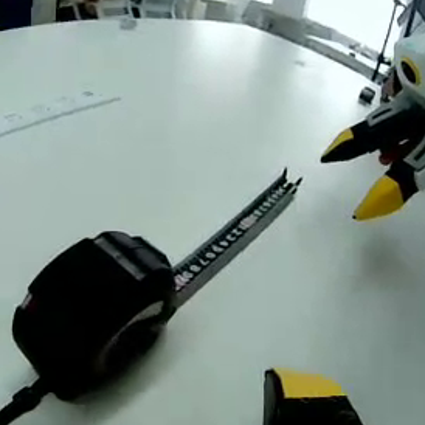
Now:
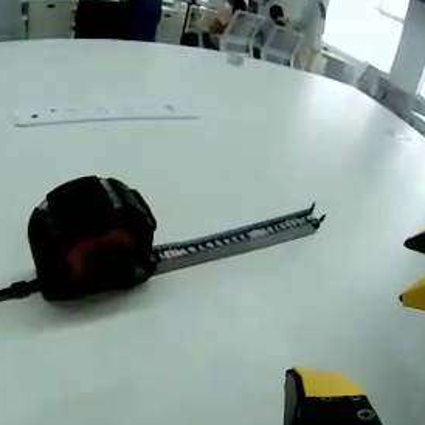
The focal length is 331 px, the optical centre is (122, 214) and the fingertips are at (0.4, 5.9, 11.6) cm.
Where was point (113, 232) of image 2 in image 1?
[142, 311]
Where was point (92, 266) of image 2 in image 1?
[114, 352]
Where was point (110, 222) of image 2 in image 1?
[138, 301]
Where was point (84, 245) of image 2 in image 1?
[111, 341]
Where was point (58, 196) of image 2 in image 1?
[47, 282]
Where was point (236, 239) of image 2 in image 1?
[232, 237]
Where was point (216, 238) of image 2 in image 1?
[212, 244]
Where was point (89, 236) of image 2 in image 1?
[115, 329]
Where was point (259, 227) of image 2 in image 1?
[246, 214]
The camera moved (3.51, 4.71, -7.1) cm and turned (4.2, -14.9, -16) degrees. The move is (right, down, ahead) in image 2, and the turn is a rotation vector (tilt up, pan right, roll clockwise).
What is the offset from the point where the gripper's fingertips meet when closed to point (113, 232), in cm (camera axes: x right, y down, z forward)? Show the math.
In image 1: (142, 311)
Lens distortion: small
Without the rotation = (142, 311) rotated by (-4.2, 14.9, 16) degrees = (199, 357)
Parallax in y = 357 - 232 = 125 px
Pixels from centre = 357 - 214 = 143 px
Depth = (focal length * move down - pixels from centre * move ahead) / parallax = (331 * 4.71 - 143 * (-7.1)) / 125 = (1559.01 - (-1015.3)) / 125 = 2574.31 / 125 = 20.6 cm
Right of the camera = (x - centre x) * depth / focal length = (113 - 122) * 20.6 / 331 = -0.6 cm
Down from the camera = (y - centre y) * depth / focal length = (232 - 214) * 20.6 / 331 = 1.1 cm
From the fingertips = (right, down, depth) - fingertips = (-0.6, 1.1, 20.6) - (0.4, 5.9, 11.6) = (-1.0, -4.8, 9.0) cm
Between the fingers? no
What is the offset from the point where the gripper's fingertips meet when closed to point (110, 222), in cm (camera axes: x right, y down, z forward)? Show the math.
In image 1: (138, 301)
Lens distortion: small
Without the rotation = (138, 301) rotated by (-4.2, 14.9, 16) degrees = (197, 345)
Parallax in y = 345 - 222 = 123 px
Pixels from centre = 345 - 214 = 131 px
Depth = (focal length * move down - pixels from centre * move ahead) / parallax = (331 * 4.71 - 131 * (-7.1)) / 123 = (1559.01 - (-930.1)) / 123 = 2489.11 / 123 = 20.2 cm
Right of the camera = (x - centre x) * depth / focal length = (110 - 122) * 20.2 / 331 = -0.7 cm
Down from the camera = (y - centre y) * depth / focal length = (222 - 214) * 20.2 / 331 = 0.5 cm
From the fingertips = (right, down, depth) - fingertips = (-0.7, 0.5, 20.2) - (0.4, 5.9, 11.6) = (-1.1, -5.4, 8.6) cm
Between the fingers? no
